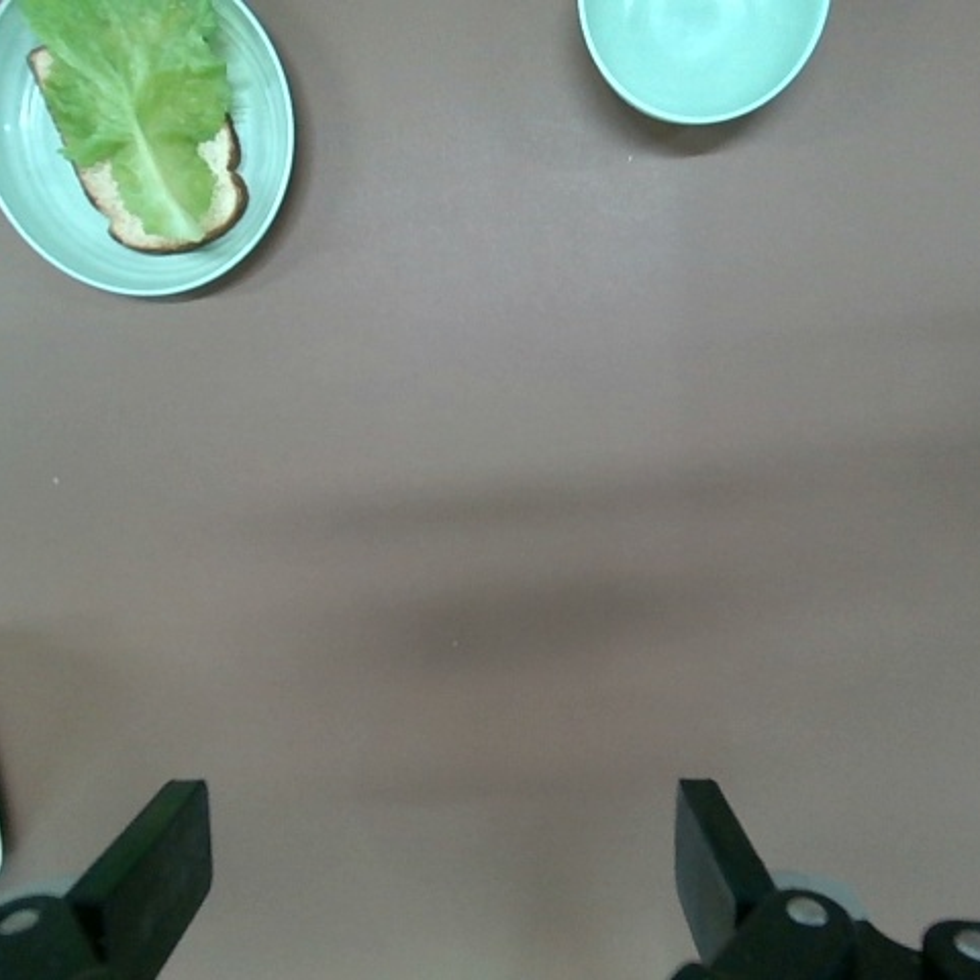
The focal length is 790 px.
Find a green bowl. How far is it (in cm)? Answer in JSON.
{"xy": [703, 50], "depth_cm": 46.6}
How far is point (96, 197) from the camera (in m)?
0.501
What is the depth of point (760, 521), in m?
0.534
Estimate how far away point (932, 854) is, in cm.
57.8
